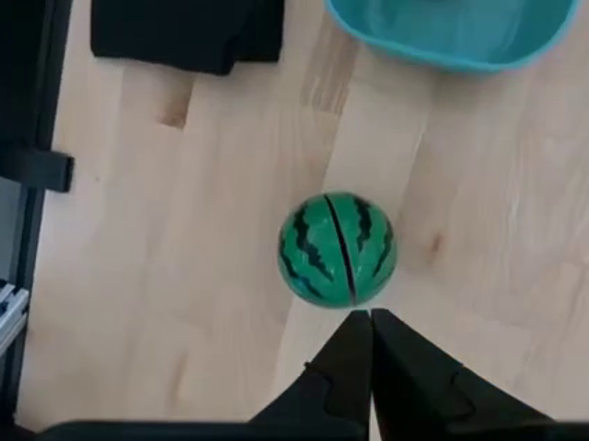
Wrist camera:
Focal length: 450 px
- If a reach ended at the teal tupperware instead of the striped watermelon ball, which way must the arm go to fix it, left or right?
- Left.
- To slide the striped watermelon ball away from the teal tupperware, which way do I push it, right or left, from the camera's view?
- Left.
